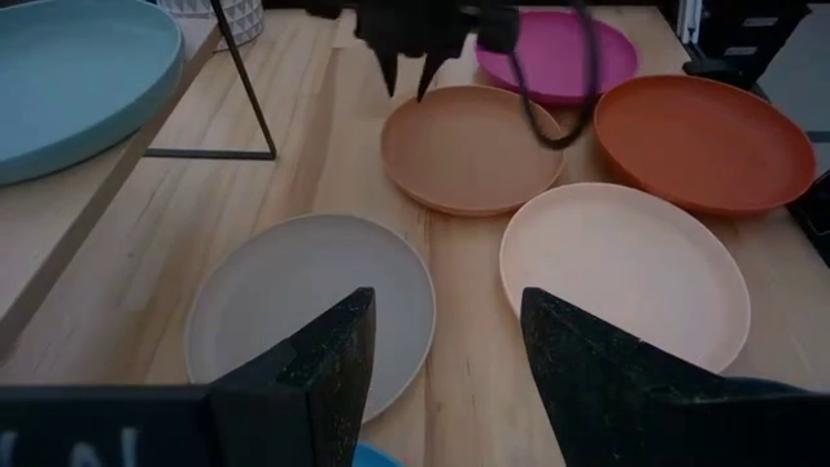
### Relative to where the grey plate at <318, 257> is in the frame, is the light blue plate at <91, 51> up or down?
up

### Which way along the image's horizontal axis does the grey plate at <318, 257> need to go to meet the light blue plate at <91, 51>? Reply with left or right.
left

